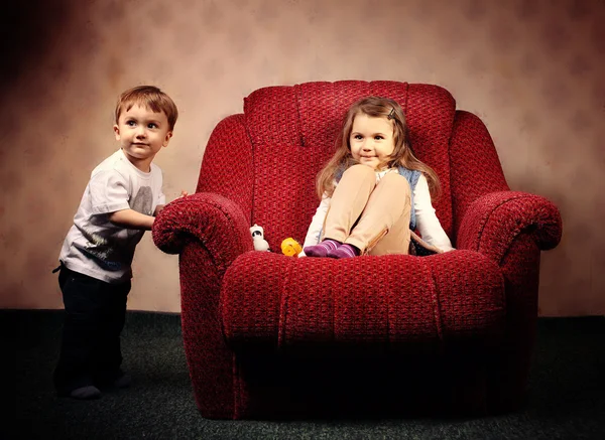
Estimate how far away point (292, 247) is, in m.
2.166
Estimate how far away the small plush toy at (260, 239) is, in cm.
215.0
